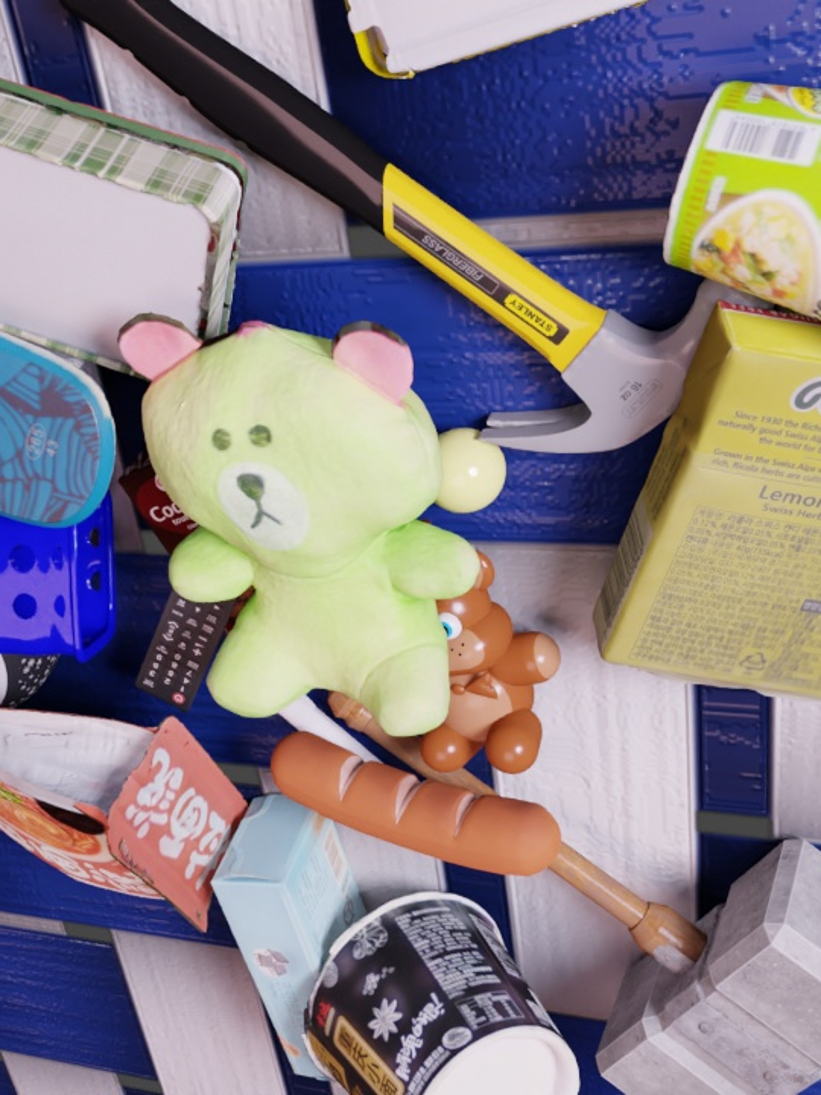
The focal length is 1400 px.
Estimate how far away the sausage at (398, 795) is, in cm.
73.4
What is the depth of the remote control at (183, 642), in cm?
73.5
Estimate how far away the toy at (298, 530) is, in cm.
63.7
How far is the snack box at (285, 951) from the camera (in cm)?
85.6
